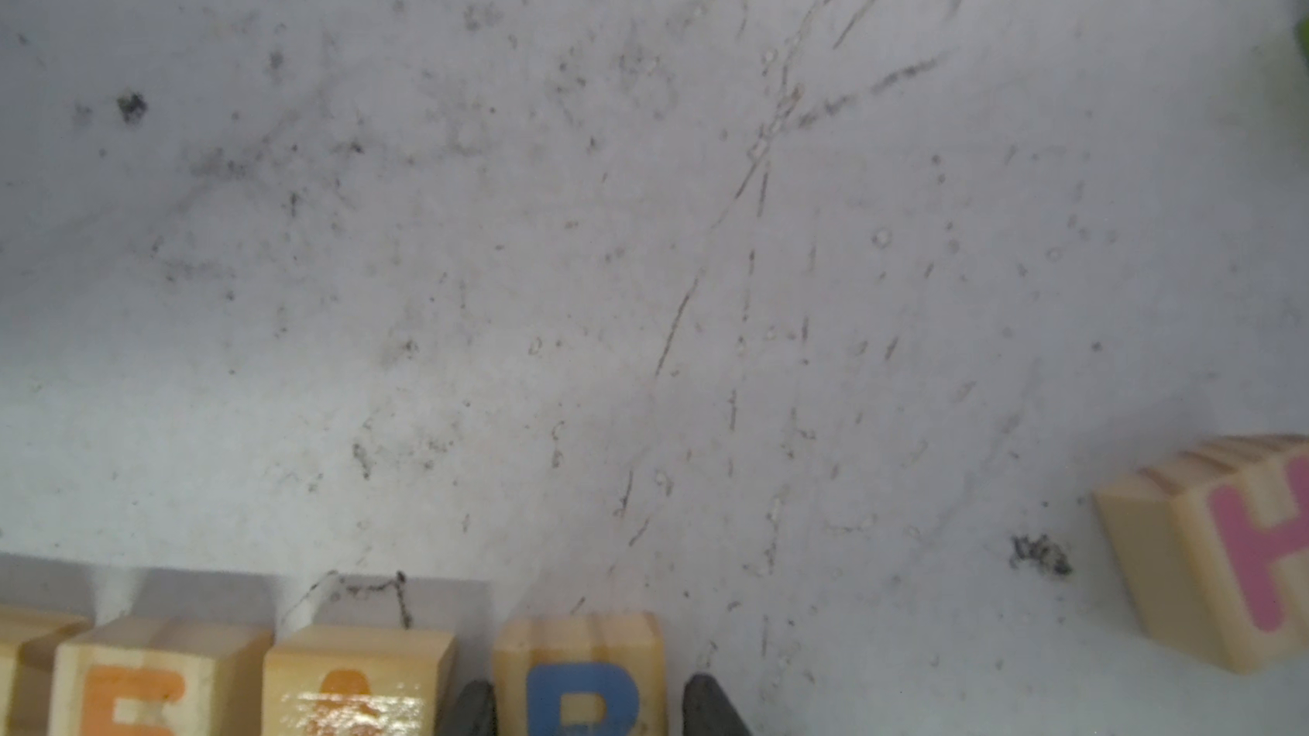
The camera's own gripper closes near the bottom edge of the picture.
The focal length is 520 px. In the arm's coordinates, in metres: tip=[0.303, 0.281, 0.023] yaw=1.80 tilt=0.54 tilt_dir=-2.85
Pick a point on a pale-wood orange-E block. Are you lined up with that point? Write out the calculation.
Pale-wood orange-E block: pixel (153, 729)
Going straight down, the gripper lands at: (588, 709)
Gap right in the image ~ -0.075 m
Gap up in the image ~ -0.001 m
Image right, in the arm's axes = (cos(yaw), sin(yaw)) = (cos(1.80), sin(1.80)) = (-0.227, 0.974)
Image up, in the arm's axes = (-sin(yaw), cos(yaw)) = (-0.974, -0.227)
Move = gap right * image right + gap up * image up = -0.075 * (-0.227, 0.974) + (-0.001) * (-0.974, -0.227) = (0.018, -0.073) m
New position = tip + move = (0.303, 0.281) + (0.018, -0.073) = (0.321, 0.208) m
Length of the move = sqrt(0.018**2 + (-0.073)**2) = 0.075 m
Lined up (within 0.02 m)? 0.075 >= 0.02, so no
